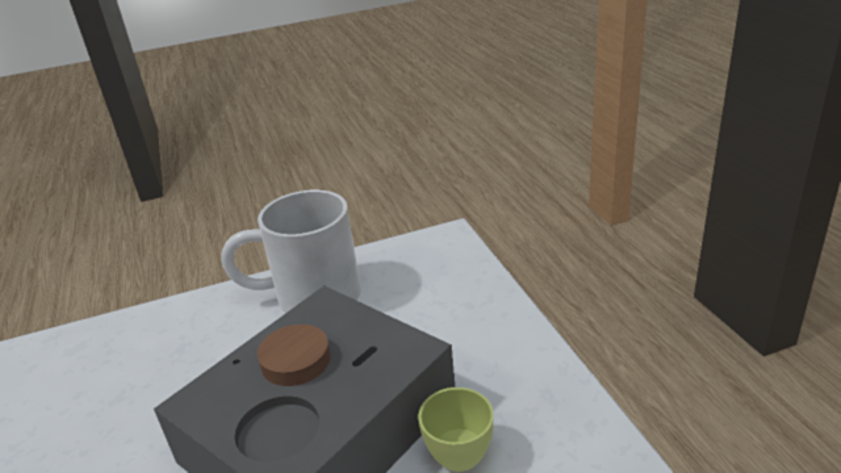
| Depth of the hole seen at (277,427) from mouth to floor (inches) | 0.3 |
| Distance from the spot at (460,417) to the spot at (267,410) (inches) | 4.9 |
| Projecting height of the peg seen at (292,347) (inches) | 0.5 |
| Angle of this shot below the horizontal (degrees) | 33 |
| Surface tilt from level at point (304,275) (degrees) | 90 |
